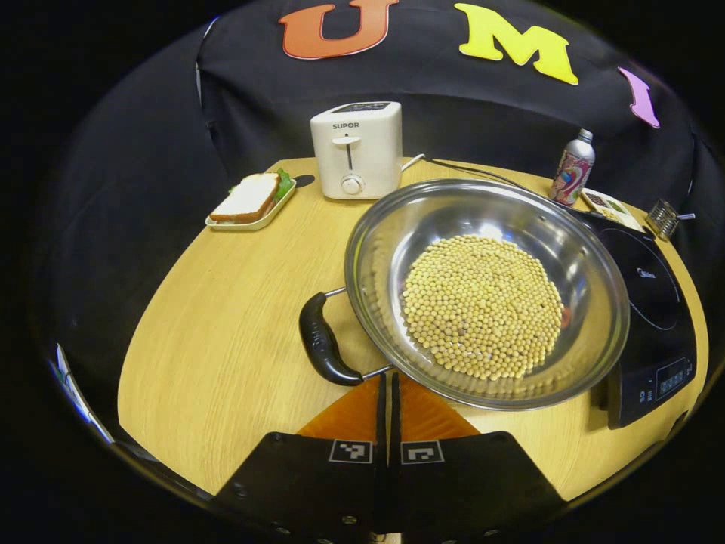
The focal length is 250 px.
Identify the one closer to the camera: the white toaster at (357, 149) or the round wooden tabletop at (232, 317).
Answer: the round wooden tabletop
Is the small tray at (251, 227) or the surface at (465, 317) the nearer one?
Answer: the surface at (465, 317)
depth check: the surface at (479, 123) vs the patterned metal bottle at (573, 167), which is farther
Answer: the surface at (479, 123)
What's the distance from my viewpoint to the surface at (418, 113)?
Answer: 458 mm
